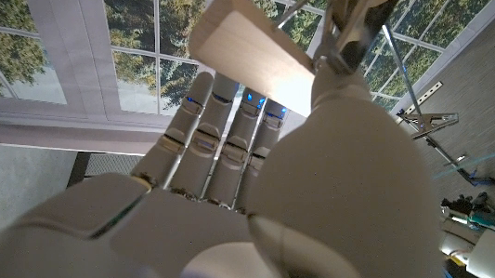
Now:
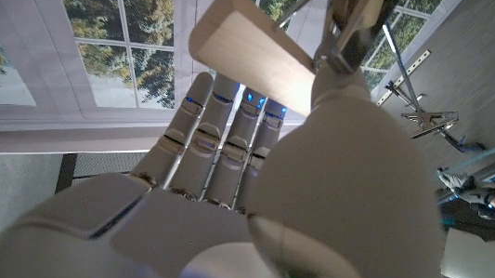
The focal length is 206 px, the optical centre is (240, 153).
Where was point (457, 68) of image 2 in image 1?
[469, 101]
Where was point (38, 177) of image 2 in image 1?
[53, 172]
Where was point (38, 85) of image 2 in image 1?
[71, 85]
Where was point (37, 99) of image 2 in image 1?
[68, 98]
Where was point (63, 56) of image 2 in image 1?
[98, 61]
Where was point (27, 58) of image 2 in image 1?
[66, 60]
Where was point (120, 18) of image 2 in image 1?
[154, 31]
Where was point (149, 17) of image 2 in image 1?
[181, 32]
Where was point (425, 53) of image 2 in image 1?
[437, 84]
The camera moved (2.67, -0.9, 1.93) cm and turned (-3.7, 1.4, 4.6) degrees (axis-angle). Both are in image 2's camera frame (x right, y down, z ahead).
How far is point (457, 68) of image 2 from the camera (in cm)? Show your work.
Same point in image 1: (469, 101)
Lens distortion: small, but non-square pixels can throw off triangulation
Estimated depth ≈ 144.9 cm
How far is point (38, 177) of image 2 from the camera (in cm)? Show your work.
Same point in image 1: (53, 172)
Lens distortion: small
With the camera's turn undone = (53, 172) rotated by (3.7, -1.4, -4.6) degrees = (46, 174)
Parallax in x = 46 - 38 = 8 px, too small to triangulate
Estimated depth ≈ 114.5 cm
